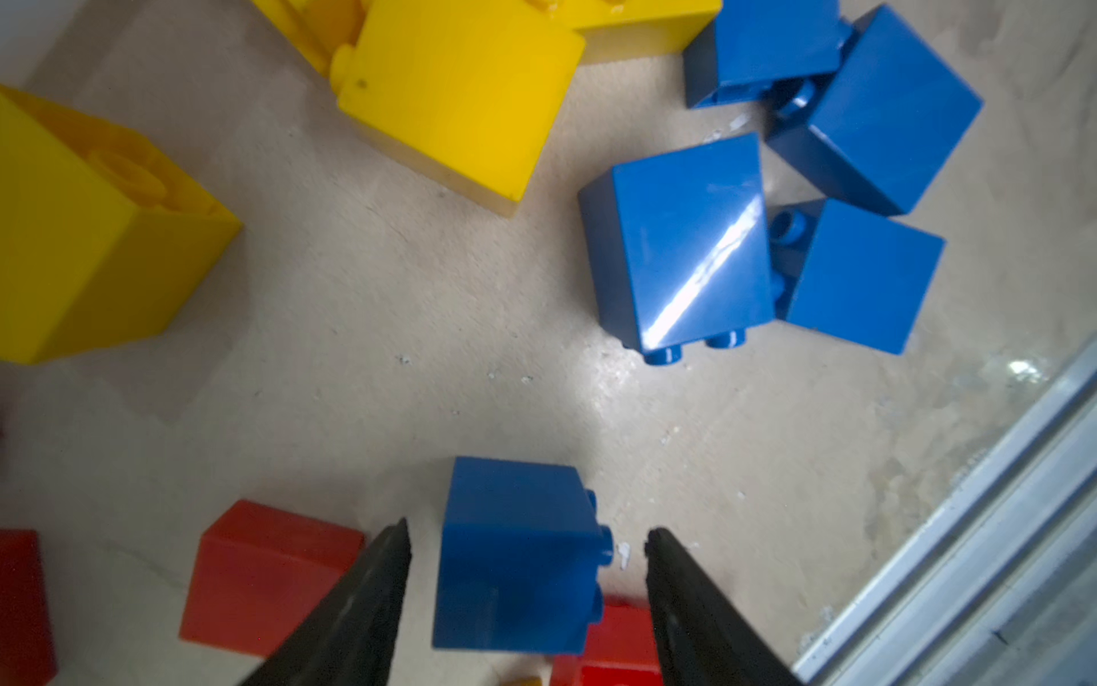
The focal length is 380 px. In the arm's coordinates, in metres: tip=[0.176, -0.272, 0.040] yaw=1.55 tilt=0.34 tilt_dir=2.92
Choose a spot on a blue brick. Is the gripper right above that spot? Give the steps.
Blue brick: pixel (515, 553)
Spot straight below the gripper: (534, 551)
Offset right in the image ~ -0.004 m
Offset up in the image ~ 0.005 m
Image right, in the arm's axes = (cos(yaw), sin(yaw)) = (cos(1.55), sin(1.55)) = (0.021, 1.000)
Image up, in the arm's axes = (-sin(yaw), cos(yaw)) = (-1.000, 0.021)
Move = offset right * image right + offset up * image up = -0.004 * (0.021, 1.000) + 0.005 * (-1.000, 0.021) = (-0.005, -0.004) m
Target = tip + move = (0.176, -0.272) + (-0.005, -0.004) = (0.171, -0.276) m
Length of the move = sqrt((-0.005)**2 + (-0.004)**2) = 0.006 m
Lined up (within 0.02 m)? 0.006 < 0.02, so yes
